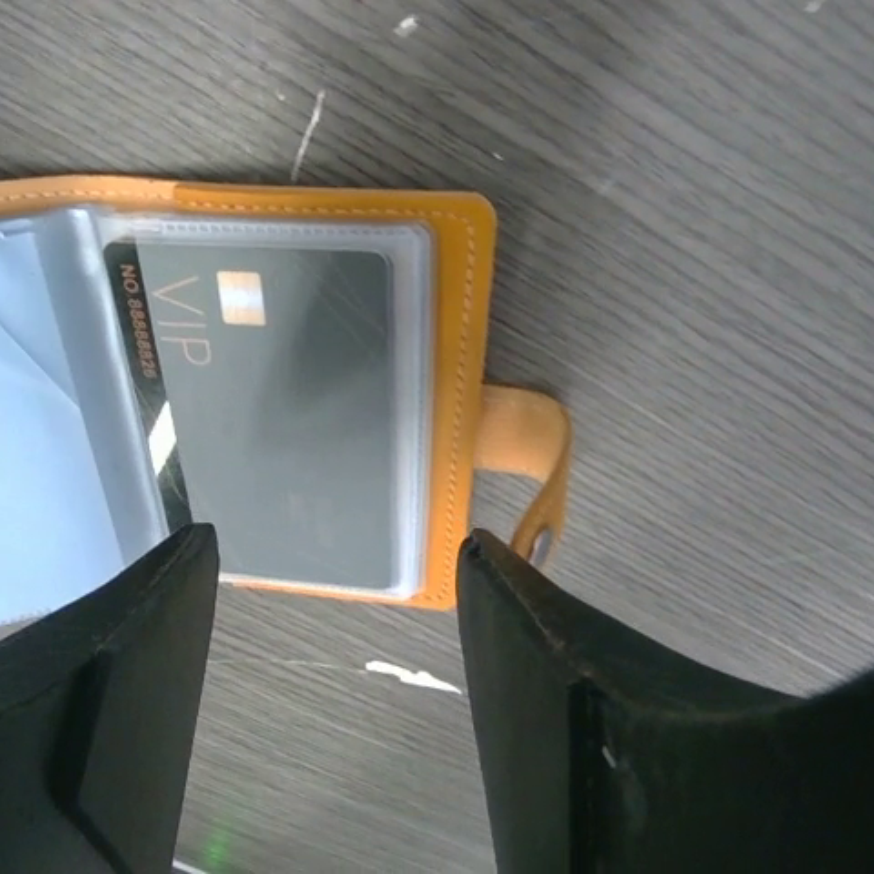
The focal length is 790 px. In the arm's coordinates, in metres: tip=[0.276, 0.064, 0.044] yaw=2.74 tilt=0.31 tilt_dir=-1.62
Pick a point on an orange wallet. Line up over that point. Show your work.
Orange wallet: pixel (499, 426)
Going straight down, the gripper lands at: (345, 471)
Gap right in the picture ≈ 0.032 m
Gap up in the picture ≈ 0.009 m
Picture right, in the arm's axes = (cos(yaw), sin(yaw)) = (cos(2.74), sin(2.74)) = (-0.920, 0.391)
Picture up, in the arm's axes = (-sin(yaw), cos(yaw)) = (-0.391, -0.920)
Move = gap right × picture right + gap up × picture up = 0.032 × (-0.920, 0.391) + 0.009 × (-0.391, -0.920) = (-0.033, 0.004) m
Target = tip + move = (0.276, 0.064) + (-0.033, 0.004) = (0.243, 0.068) m
Distance to move = √((-0.033)² + 0.004²) = 0.033 m
Lined up before moving (within 0.02 m)? 0.033 ≥ 0.02, so no
